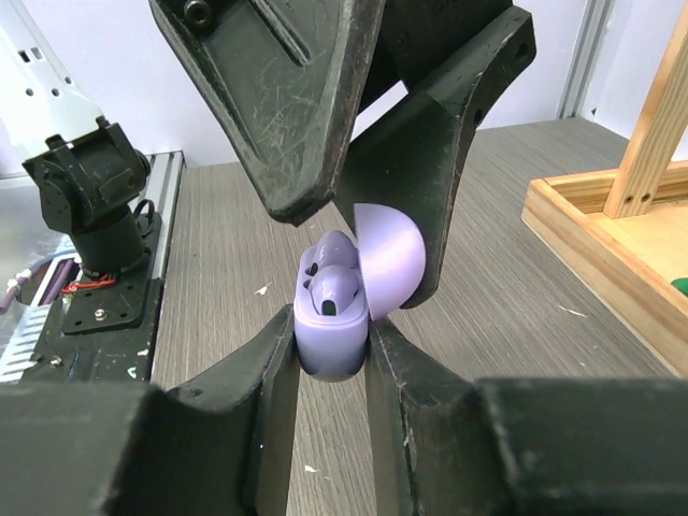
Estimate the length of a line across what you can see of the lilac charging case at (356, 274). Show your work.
True size: about 5.1 cm
Endpoints: (300, 356), (401, 211)
Apparent size = sqrt((401 - 300)^2 + (356 - 211)^2) = 177 px
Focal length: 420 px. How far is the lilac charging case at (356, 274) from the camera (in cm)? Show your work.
Distance = focal length * true size / apparent size = 420 * 5.1 / 177 = 12.1 cm
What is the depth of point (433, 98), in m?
0.15
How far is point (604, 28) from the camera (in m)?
0.70
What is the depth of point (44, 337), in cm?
37.9
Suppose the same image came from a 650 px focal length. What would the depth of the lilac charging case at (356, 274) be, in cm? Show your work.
Distance = focal length * true size / apparent size = 650 * 5.1 / 177 = 18.7 cm
